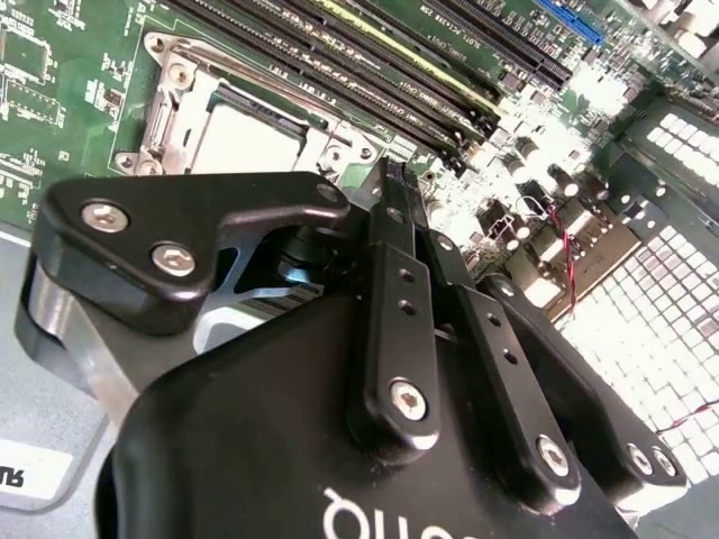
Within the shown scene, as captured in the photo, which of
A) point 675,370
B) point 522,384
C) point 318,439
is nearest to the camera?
point 318,439

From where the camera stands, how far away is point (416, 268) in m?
0.105

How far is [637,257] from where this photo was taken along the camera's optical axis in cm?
19.3

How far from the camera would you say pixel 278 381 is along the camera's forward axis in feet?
0.227

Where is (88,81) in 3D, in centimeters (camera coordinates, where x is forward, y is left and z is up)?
(18.4, 11.2, 7.8)

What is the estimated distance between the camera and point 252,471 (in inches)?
2.19

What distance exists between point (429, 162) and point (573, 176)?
71mm

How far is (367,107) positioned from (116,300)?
5.71 inches

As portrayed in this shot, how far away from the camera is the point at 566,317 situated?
217 millimetres

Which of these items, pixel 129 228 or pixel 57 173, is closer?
pixel 129 228

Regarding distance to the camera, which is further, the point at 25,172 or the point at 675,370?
the point at 25,172

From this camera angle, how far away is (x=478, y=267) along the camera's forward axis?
246 millimetres

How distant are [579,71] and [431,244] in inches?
4.65

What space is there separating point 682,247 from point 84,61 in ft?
0.827

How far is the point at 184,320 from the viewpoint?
76 millimetres

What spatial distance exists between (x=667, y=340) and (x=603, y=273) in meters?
0.047

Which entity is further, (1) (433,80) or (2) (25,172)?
(2) (25,172)

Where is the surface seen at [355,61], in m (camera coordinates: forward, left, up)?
(0.179, 0.001, 0.083)

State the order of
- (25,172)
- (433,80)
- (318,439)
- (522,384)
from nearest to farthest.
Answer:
(318,439) → (522,384) → (433,80) → (25,172)

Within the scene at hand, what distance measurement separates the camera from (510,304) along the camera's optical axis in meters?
0.119

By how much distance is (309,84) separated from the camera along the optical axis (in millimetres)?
185

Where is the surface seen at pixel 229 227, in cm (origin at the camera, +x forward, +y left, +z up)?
(9.2, 2.6, 0.8)

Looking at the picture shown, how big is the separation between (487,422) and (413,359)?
0.061 ft
